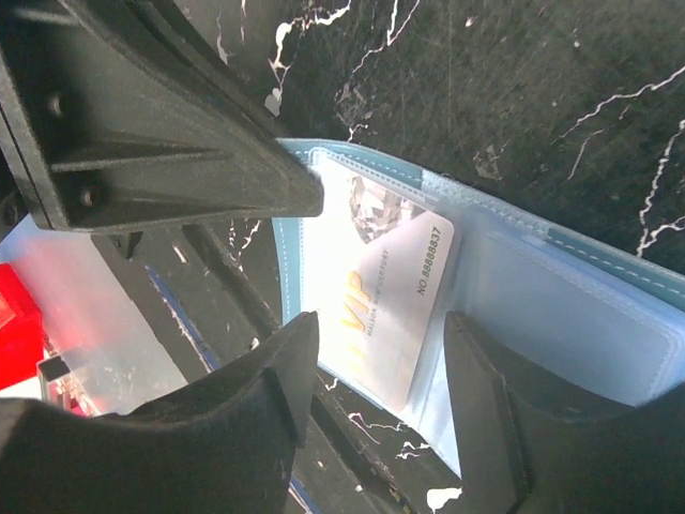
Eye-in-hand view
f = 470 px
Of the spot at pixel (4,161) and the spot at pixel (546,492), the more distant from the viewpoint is the spot at pixel (4,161).
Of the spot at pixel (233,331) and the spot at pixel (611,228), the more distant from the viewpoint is the spot at pixel (233,331).
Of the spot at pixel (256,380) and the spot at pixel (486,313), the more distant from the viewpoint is the spot at pixel (486,313).
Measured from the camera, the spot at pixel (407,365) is 165 millimeters away.
